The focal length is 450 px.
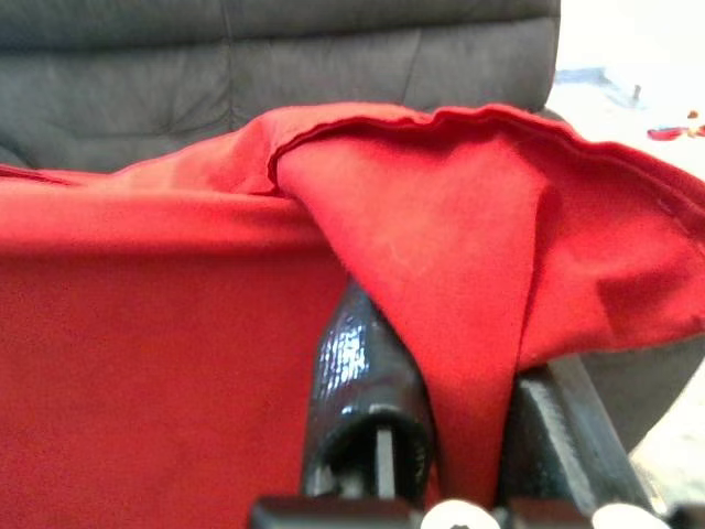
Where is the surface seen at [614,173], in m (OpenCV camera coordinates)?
(0.038, -0.012, 0.065)

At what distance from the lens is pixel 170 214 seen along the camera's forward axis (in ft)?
0.306

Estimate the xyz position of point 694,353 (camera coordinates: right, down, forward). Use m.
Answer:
(0.423, 0.120, 0.550)

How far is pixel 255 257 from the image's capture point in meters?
0.094

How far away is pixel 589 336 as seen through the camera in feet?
0.193

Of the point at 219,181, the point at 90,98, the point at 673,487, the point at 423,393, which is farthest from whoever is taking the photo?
the point at 90,98

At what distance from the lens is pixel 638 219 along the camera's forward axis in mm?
65

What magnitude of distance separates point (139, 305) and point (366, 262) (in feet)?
0.219

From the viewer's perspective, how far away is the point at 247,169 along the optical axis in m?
0.098

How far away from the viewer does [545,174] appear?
6.6 centimetres

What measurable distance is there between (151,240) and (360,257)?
0.054 metres

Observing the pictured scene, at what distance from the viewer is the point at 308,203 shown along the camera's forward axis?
0.245 feet

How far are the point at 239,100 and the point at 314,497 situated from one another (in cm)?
104.2

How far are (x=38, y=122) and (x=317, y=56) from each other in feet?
2.160

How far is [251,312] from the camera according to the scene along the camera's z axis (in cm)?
10.0

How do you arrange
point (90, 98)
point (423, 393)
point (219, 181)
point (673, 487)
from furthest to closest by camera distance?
point (90, 98) > point (673, 487) > point (219, 181) > point (423, 393)

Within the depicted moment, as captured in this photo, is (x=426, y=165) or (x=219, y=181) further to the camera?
(x=219, y=181)

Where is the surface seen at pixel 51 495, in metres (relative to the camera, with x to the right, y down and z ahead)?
(-0.089, 0.070, 0.130)

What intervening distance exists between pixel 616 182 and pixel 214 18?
1068mm

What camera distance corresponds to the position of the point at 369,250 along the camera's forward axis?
0.062m

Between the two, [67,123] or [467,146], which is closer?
[467,146]

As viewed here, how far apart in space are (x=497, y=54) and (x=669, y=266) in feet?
3.186

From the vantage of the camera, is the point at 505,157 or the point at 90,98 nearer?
the point at 505,157
